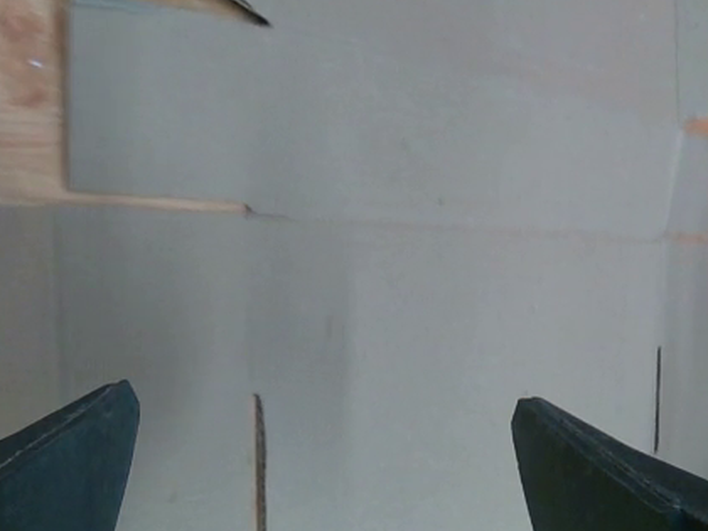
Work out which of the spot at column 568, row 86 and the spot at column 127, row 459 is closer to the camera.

The spot at column 127, row 459

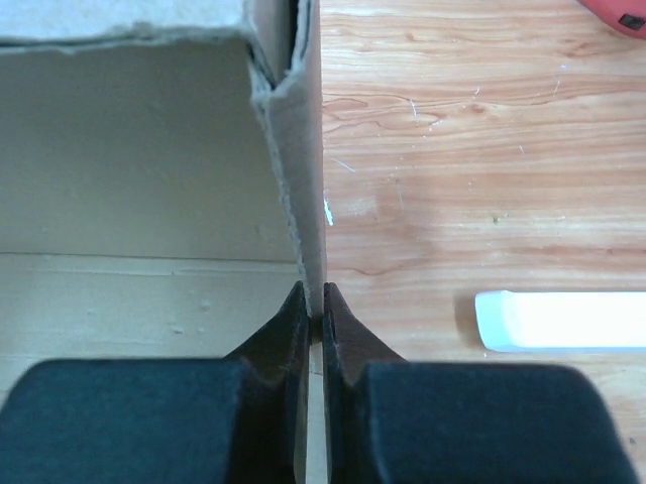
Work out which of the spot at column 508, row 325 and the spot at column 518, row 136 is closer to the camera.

The spot at column 508, row 325

